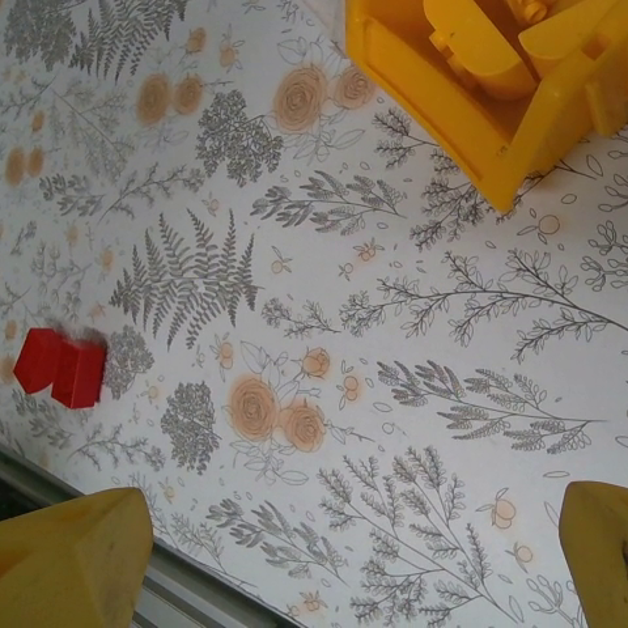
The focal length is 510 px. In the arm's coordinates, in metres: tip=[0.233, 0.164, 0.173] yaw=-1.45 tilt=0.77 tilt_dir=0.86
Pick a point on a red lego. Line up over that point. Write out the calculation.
Red lego: pixel (76, 386)
Going straight down, the gripper lands at: (548, 422)
Error right in the image ≈ -0.339 m
Error up in the image ≈ 0.014 m
Image right, in the arm's axes = (cos(yaw), sin(yaw)) = (cos(-1.45), sin(-1.45)) = (0.121, -0.993)
Image up, in the arm's axes = (-sin(yaw), cos(yaw)) = (0.993, 0.121)
Move = error right * image right + error up * image up = -0.339 * (0.121, -0.993) + 0.014 * (0.993, 0.121) = (-0.027, 0.338) m
Target = tip + move = (0.233, 0.164) + (-0.027, 0.338) = (0.206, 0.502) m
Length of the move = sqrt((-0.027)^2 + 0.338^2) = 0.339 m
Lined up already (within 0.02 m)? 0.339 >= 0.02, so no
